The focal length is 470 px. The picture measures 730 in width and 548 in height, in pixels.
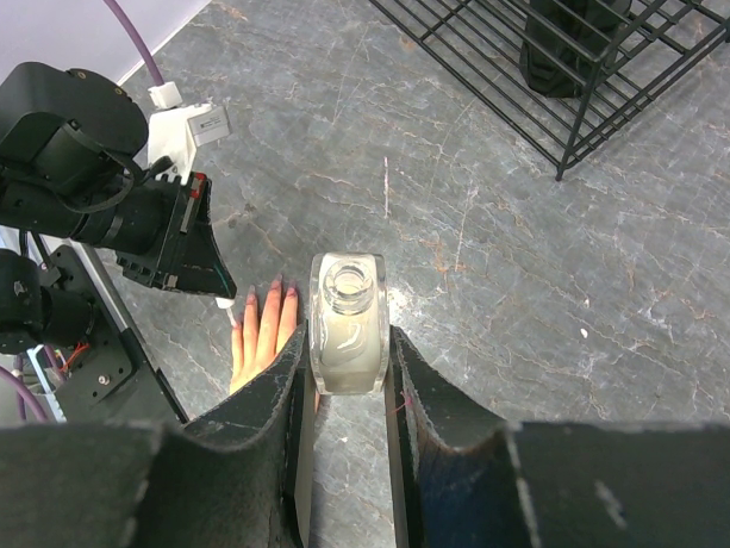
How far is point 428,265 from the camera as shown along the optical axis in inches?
17.81

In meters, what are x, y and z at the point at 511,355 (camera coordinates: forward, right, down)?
(0.414, 0.130, 0.072)

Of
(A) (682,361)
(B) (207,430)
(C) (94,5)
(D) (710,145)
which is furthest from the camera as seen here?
(C) (94,5)

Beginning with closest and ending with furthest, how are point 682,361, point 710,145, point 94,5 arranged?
point 682,361
point 710,145
point 94,5

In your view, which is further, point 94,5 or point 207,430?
point 94,5

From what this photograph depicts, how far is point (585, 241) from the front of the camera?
42.0cm

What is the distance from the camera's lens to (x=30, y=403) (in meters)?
0.52

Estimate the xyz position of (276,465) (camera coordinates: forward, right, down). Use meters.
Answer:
(0.074, -0.014, 0.031)

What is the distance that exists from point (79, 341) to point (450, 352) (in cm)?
40.8

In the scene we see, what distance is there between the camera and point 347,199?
1.610ft

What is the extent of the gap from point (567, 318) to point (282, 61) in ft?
1.41

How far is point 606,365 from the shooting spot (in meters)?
0.39

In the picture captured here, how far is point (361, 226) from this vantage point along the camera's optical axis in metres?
0.48

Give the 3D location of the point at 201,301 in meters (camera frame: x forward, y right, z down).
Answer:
(0.509, -0.179, 0.031)

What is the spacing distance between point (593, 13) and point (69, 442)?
1.400ft

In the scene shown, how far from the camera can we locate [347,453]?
1.420 ft

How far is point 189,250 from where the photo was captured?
0.40 metres

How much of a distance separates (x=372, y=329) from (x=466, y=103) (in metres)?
0.42

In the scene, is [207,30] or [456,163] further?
[207,30]

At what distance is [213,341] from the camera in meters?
0.49

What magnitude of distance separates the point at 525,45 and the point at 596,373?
0.996 feet

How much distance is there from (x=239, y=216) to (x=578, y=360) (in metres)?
0.37

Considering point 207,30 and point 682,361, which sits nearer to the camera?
point 682,361
